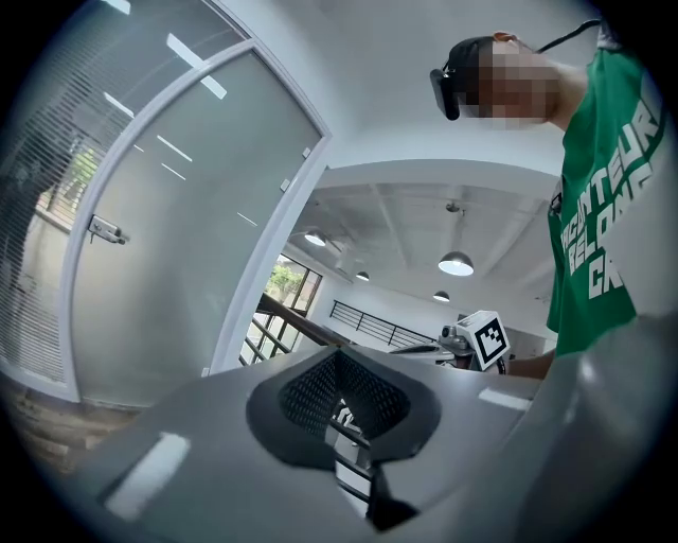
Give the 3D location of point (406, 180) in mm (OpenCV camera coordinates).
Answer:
(534, -689, 1144)

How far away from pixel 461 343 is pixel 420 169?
120.7 centimetres

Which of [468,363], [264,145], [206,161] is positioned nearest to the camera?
[468,363]

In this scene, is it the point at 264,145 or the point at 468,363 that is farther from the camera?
the point at 264,145

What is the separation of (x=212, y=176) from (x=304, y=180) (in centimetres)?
64.6

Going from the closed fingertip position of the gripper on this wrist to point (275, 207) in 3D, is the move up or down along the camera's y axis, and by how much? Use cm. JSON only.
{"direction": "up", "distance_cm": 47.1}

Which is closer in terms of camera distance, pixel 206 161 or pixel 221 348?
pixel 206 161

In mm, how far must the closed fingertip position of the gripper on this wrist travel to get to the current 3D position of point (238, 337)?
1164

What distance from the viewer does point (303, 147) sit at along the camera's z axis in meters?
1.088

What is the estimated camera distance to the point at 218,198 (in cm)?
74.7

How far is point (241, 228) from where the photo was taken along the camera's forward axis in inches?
35.22

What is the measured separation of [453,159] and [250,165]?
1300mm

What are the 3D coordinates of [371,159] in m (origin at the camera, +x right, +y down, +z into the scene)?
(0.251, -0.849, 1.123)

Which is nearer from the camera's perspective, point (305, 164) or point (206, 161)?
point (206, 161)

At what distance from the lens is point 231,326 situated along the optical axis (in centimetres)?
89.8

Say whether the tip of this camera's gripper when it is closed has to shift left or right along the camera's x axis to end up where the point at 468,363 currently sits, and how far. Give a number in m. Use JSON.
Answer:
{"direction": "right", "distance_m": 0.170}

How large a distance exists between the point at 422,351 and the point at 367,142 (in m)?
1.674

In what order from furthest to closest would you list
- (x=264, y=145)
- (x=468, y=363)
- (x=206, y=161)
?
1. (x=264, y=145)
2. (x=206, y=161)
3. (x=468, y=363)

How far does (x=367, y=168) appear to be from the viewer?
117.0 cm

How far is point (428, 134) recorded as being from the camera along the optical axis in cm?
98.5

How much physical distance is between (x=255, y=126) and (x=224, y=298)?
1.125m

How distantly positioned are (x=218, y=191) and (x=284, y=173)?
18.95 inches

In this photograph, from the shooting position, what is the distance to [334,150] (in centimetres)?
127.4

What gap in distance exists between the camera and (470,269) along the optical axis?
202.4 centimetres

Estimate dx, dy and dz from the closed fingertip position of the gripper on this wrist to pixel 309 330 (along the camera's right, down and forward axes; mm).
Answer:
(-171, 296, 724)

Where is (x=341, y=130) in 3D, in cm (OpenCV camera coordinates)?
(1.9, -131.3, 127.9)

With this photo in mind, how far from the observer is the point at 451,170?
86.9 centimetres
